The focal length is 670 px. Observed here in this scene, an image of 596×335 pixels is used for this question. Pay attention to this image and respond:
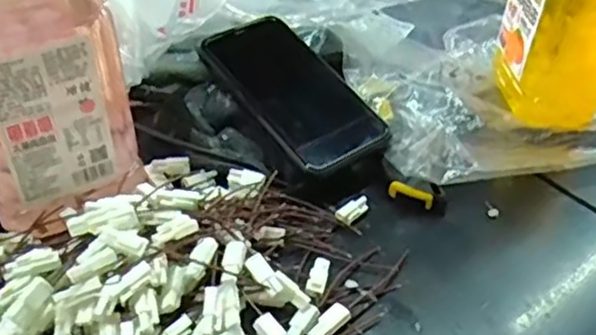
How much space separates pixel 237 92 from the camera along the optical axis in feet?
1.593

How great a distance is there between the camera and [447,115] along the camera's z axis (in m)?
0.502

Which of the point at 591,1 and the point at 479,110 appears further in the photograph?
the point at 479,110

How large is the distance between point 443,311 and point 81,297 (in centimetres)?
20.4

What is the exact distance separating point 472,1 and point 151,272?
460 mm

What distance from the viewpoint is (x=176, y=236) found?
0.370m

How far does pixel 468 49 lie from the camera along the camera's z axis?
0.596 m

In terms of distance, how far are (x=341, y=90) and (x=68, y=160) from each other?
20.0cm

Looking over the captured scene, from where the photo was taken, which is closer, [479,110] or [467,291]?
[467,291]

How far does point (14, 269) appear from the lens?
37.0 cm

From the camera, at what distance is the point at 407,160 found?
1.512 feet

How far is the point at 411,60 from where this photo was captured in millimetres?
542

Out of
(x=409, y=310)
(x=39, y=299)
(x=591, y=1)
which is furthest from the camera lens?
(x=591, y=1)

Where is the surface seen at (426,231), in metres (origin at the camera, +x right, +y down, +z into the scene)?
(0.085, 0.043, 0.448)

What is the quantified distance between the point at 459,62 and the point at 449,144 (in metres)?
0.130

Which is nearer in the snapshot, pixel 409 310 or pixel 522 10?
pixel 409 310

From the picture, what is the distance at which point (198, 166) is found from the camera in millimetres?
466

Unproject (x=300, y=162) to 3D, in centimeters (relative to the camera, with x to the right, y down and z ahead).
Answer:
(0.2, -0.3, 45.3)

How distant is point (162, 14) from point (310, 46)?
144 millimetres

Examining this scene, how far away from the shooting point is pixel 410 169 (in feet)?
1.507

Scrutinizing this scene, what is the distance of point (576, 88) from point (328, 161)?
0.205 m

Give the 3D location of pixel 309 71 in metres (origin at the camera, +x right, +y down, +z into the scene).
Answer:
(0.008, -0.072, 0.502)

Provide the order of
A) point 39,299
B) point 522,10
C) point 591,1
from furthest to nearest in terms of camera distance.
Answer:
point 522,10
point 591,1
point 39,299
